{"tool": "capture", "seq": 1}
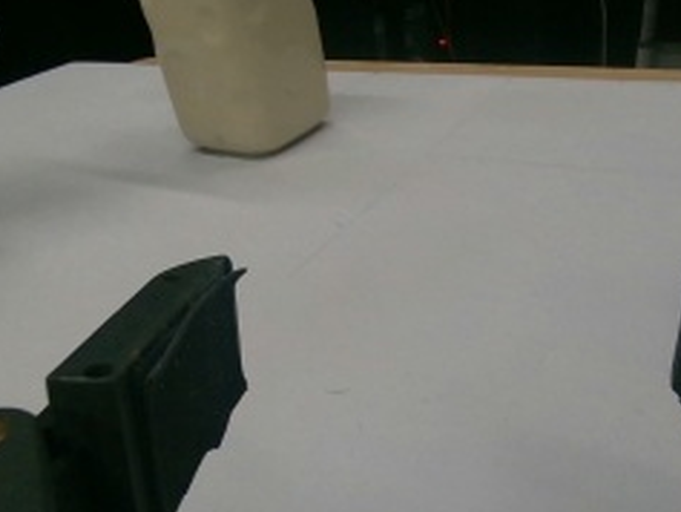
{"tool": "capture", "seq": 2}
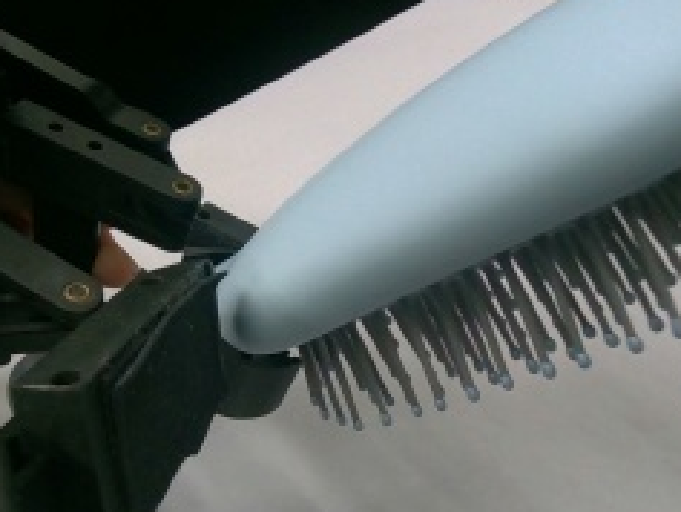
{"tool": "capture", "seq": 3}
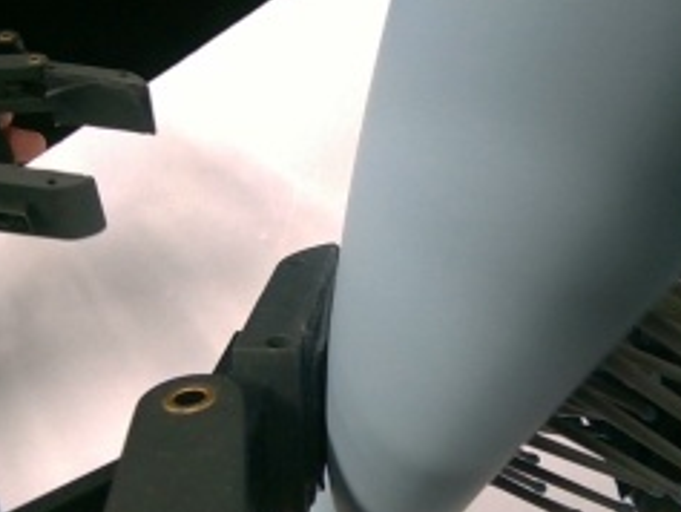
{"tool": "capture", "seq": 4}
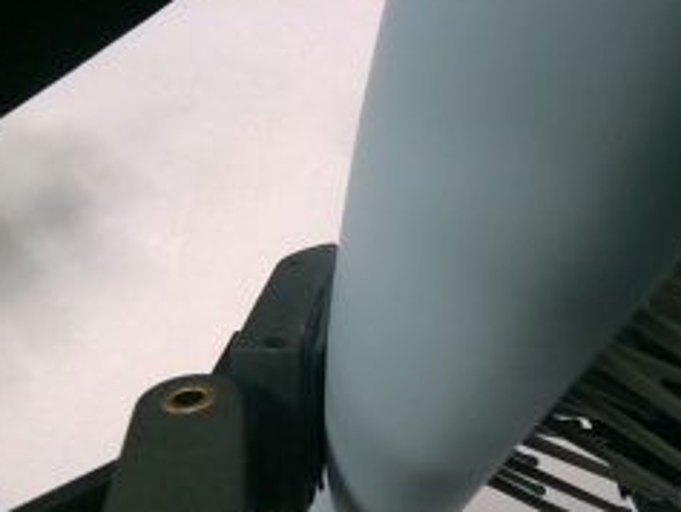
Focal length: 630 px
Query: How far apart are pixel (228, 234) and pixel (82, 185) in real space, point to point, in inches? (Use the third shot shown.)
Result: 5.2
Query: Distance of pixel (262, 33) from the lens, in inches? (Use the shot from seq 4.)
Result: 18.3
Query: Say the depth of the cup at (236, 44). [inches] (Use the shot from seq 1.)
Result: 13.9
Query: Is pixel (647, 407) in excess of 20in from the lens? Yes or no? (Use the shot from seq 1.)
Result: No
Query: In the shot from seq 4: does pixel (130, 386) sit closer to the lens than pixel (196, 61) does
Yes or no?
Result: Yes
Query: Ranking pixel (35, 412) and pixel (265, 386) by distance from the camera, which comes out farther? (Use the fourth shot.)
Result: pixel (35, 412)
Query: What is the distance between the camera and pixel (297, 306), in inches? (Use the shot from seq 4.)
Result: 3.5
